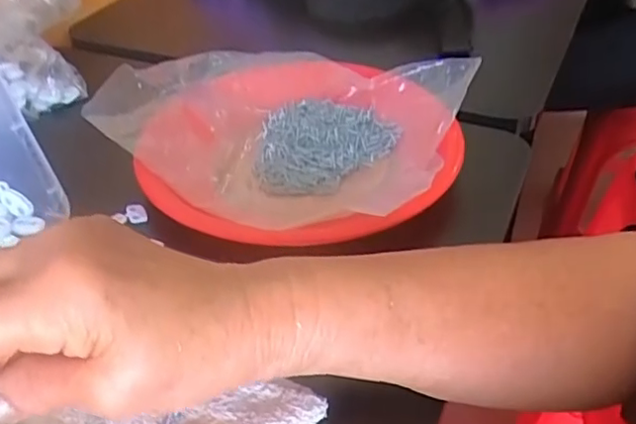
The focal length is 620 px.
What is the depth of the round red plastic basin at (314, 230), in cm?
45.1
